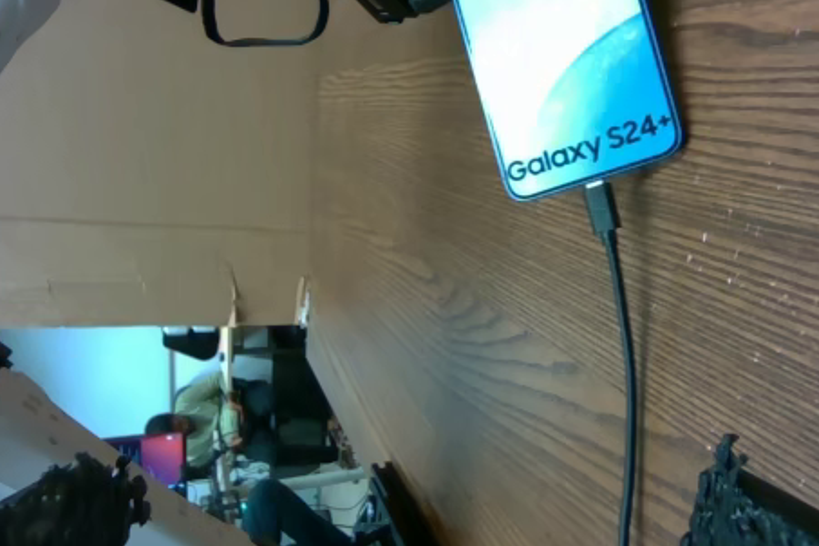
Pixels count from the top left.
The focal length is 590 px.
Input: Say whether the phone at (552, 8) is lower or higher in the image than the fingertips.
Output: Higher.
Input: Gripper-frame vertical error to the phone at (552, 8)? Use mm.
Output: Up: 72 mm.
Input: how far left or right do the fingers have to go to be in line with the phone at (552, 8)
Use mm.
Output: Right: 57 mm.
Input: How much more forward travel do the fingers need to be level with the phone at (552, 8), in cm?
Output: 20.6 cm.
